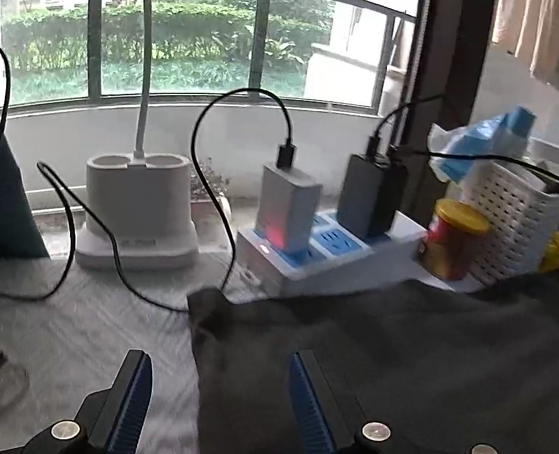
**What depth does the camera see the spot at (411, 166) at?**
About 1.4 feet.

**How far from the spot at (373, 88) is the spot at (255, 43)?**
About 2.5 feet.

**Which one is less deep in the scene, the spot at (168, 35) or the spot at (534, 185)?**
The spot at (534, 185).

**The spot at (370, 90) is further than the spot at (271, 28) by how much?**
About 1.3 feet.

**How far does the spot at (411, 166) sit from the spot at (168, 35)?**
About 4.9 feet.

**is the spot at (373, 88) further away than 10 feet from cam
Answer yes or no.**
No.

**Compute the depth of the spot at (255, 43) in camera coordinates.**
About 5.5 feet.

